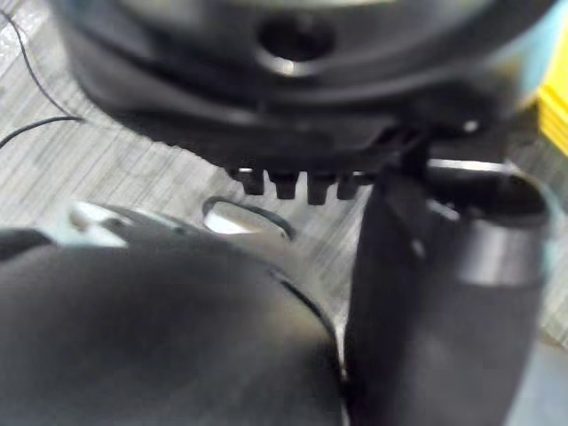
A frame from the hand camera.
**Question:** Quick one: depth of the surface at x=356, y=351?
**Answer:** The camera is 2.4in from the surface at x=356, y=351.

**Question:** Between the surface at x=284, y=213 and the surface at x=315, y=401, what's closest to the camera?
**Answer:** I'd say the surface at x=315, y=401.

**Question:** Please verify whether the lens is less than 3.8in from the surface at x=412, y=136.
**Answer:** yes

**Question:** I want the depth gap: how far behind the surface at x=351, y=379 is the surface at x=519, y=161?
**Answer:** That's about 24.9in.

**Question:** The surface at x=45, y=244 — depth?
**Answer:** Approximately 3.1in.

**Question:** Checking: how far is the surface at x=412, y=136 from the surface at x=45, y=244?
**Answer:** roughly 4.0in

